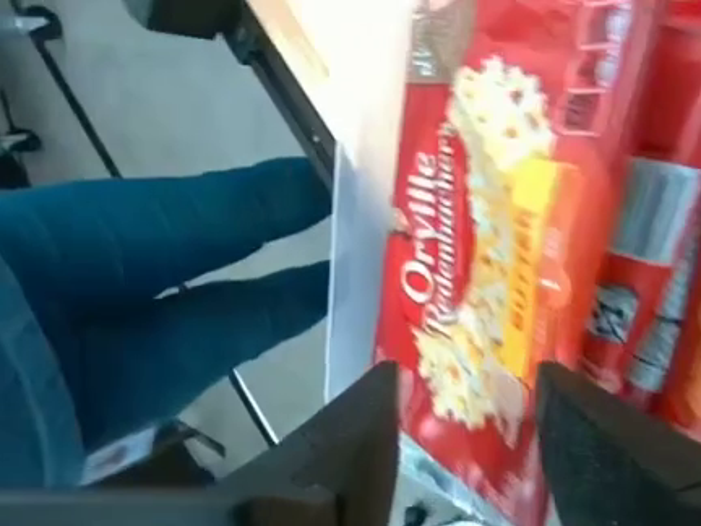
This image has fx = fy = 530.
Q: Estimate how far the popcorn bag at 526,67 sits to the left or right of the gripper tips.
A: 2.1 centimeters to the right.
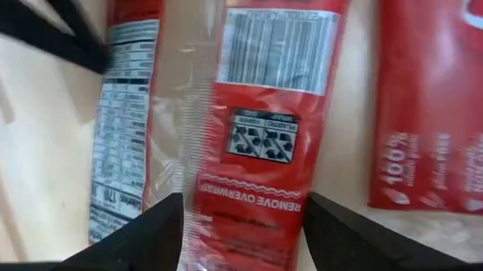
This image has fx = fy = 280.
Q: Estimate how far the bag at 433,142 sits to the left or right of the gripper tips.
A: 5.6 centimeters to the right.
